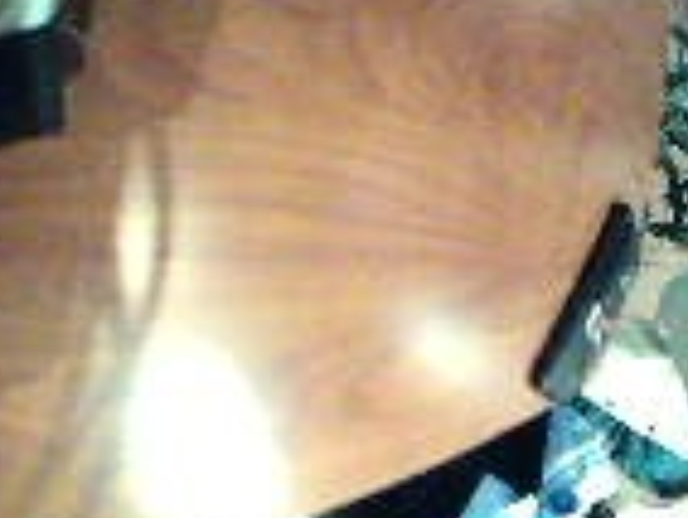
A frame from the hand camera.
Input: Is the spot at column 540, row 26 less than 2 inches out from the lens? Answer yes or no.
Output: No.
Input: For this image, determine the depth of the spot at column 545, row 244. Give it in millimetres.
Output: Somewhere near 180 millimetres.
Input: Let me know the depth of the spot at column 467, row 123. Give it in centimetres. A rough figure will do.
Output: The spot at column 467, row 123 sits about 13 centimetres away.
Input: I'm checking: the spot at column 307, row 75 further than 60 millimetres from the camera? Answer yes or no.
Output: Yes.
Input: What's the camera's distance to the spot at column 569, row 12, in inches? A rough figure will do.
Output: It's 6 inches away.
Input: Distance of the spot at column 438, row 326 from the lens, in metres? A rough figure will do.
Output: The spot at column 438, row 326 sits about 0.15 metres away.
